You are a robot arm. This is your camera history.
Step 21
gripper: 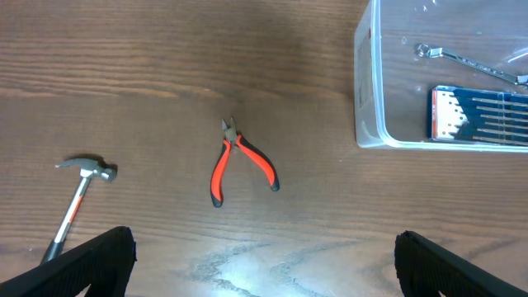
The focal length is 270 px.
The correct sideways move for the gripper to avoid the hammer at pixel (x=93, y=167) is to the right.
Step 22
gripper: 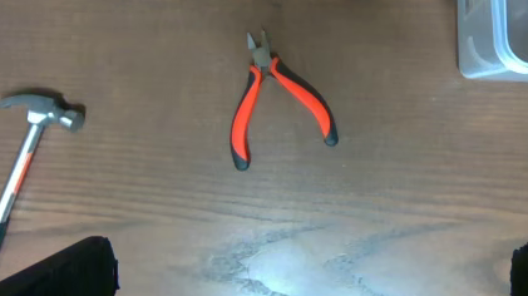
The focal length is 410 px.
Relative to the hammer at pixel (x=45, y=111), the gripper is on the right.
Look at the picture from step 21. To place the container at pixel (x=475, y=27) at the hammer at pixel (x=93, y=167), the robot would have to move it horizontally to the left in the image.
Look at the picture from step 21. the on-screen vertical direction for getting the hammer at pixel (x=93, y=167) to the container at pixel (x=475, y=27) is up
